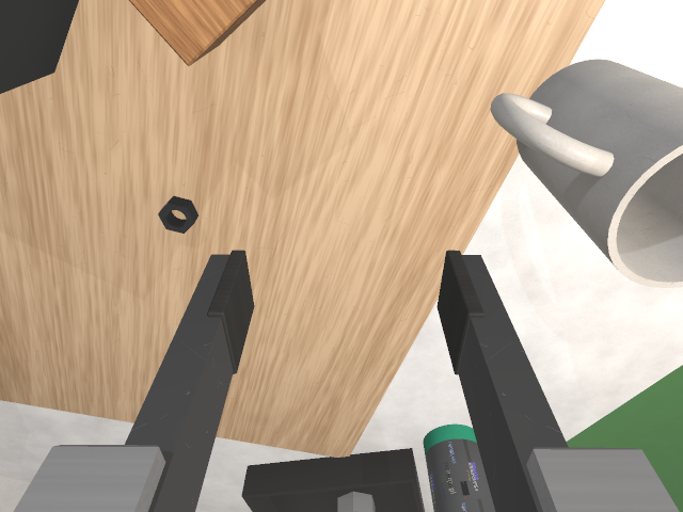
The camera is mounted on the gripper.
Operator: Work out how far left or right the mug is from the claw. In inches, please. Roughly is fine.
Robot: 4 to the right
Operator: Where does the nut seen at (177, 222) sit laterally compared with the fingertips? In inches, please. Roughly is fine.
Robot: 4 to the left
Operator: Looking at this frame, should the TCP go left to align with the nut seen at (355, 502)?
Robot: nope
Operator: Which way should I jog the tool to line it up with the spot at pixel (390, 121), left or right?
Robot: right
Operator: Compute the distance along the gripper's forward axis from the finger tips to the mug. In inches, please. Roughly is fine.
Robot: 1
